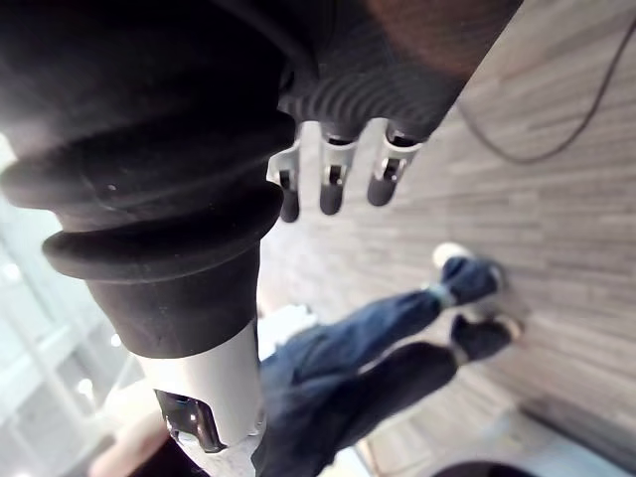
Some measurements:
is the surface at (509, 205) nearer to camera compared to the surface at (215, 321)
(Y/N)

N

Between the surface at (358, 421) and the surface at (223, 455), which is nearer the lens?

surface at (223, 455)

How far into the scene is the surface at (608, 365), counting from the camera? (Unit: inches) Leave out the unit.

28.1

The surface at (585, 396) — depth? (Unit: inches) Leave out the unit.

30.8

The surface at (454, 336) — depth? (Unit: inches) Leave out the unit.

35.2

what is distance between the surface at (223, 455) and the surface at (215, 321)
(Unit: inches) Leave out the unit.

1.8

